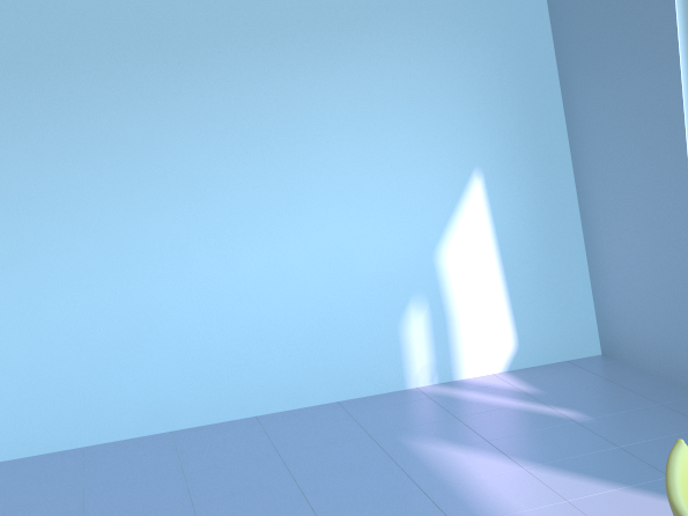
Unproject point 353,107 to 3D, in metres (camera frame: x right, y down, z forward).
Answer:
(0.04, -0.72, 4.85)

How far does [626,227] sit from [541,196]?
528mm

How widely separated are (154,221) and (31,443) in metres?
1.12

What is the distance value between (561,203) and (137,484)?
2.43 metres

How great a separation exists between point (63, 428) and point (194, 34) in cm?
187

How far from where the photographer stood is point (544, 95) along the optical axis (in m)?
5.07

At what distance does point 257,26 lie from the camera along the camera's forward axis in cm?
475

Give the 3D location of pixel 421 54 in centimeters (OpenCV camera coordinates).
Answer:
(38, -98, 493)

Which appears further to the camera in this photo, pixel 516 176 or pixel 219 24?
pixel 516 176

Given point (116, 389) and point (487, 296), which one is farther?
point (487, 296)

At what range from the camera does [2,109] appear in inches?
177

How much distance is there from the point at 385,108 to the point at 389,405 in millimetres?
1401

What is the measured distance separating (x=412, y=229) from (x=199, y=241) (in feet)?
3.31

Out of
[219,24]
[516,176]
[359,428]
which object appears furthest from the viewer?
[516,176]

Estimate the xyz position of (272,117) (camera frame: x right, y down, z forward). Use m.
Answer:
(-0.33, -0.65, 4.76)

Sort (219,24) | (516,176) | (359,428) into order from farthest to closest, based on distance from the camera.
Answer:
(516,176), (219,24), (359,428)

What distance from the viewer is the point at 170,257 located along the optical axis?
15.2 ft

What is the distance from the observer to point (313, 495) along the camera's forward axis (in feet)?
12.2

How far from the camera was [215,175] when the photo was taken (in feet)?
15.4

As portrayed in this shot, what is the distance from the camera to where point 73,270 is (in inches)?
180

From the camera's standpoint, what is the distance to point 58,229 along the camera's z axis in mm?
4540

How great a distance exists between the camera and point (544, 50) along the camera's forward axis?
16.6 ft

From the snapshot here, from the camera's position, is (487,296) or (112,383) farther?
(487,296)
